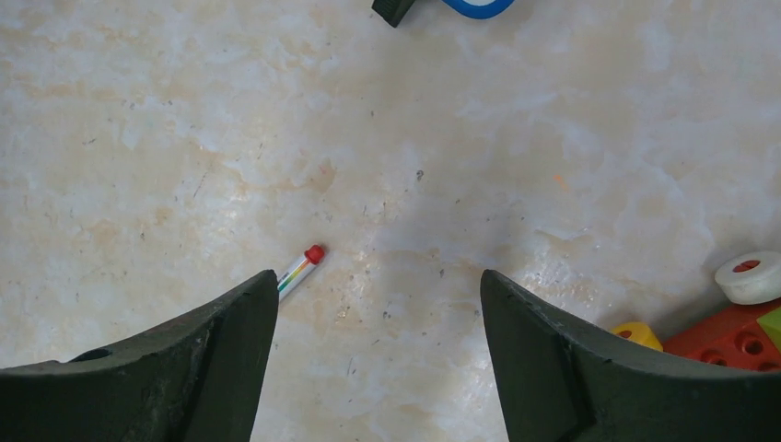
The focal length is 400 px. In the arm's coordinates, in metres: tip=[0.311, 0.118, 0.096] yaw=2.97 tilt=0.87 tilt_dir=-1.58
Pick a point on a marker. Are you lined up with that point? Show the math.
Marker: at (305, 264)
Going straight down, the gripper lands at: (408, 258)
Gap right in the picture ≈ -0.059 m
Gap up in the picture ≈ -0.004 m
Picture right, in the arm's axes = (cos(yaw), sin(yaw)) = (cos(2.97), sin(2.97)) = (-0.985, 0.171)
Picture up, in the arm's axes = (-sin(yaw), cos(yaw)) = (-0.171, -0.985)
Move = gap right × picture right + gap up × picture up = -0.059 × (-0.985, 0.171) + (-0.004) × (-0.171, -0.985) = (0.059, -0.006) m
New position = tip + move = (0.311, 0.118) + (0.059, -0.006) = (0.370, 0.112) m
Distance to move = √(0.059² + (-0.006)²) = 0.059 m
Lined up (within 0.02 m)? 0.059 ≥ 0.02, so no
